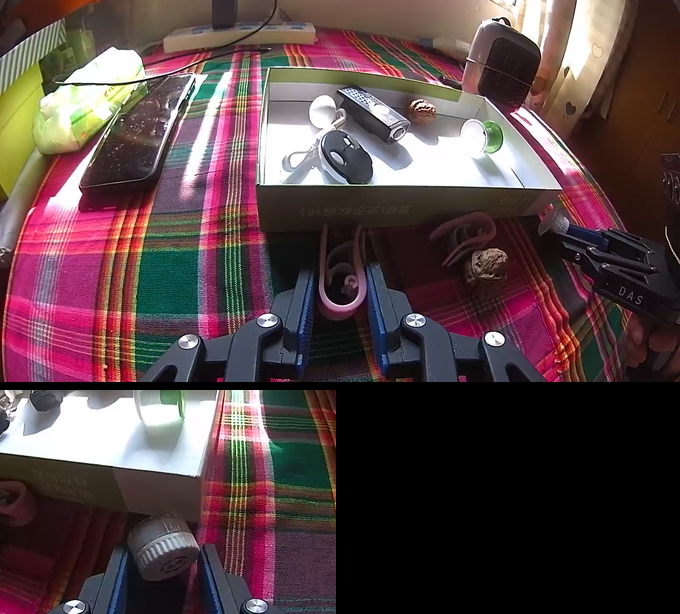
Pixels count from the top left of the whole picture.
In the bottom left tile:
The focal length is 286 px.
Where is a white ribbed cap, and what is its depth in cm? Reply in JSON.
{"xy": [163, 548], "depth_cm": 10.6}
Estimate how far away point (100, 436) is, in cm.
19.1
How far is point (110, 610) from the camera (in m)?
0.078
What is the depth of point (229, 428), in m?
0.184
